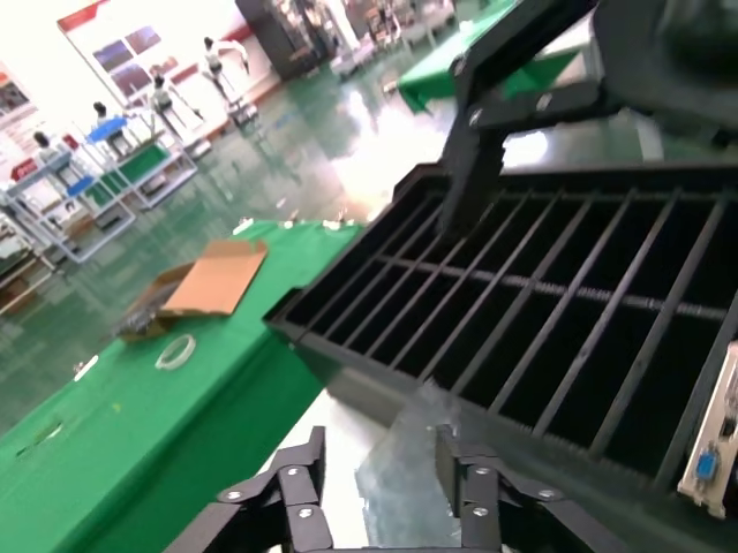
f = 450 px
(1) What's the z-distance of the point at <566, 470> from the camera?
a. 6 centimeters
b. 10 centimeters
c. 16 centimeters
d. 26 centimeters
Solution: d. 26 centimeters
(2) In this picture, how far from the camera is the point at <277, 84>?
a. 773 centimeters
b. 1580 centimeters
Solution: a. 773 centimeters
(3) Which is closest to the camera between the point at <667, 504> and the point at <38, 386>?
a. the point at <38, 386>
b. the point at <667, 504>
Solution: b. the point at <667, 504>
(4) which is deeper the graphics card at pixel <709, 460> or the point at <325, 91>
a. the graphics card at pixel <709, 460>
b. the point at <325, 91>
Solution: b. the point at <325, 91>
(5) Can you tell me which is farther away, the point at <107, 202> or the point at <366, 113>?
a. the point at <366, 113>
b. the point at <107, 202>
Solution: b. the point at <107, 202>
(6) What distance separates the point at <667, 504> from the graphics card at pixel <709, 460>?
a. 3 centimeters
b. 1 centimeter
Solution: a. 3 centimeters
